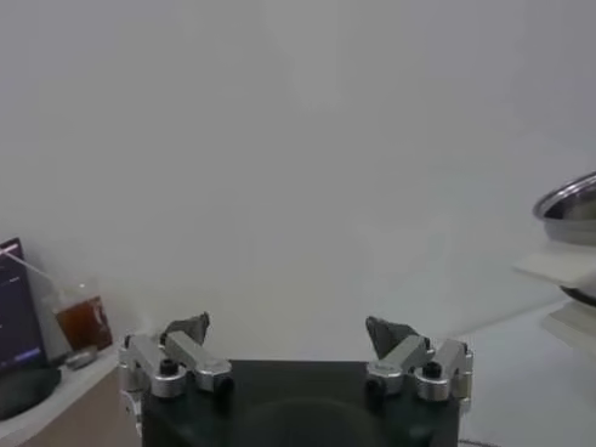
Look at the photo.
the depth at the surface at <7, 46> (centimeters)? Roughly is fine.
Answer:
70cm.
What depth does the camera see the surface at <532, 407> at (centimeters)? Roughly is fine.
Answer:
47cm.
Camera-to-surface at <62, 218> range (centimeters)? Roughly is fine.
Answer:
72cm.
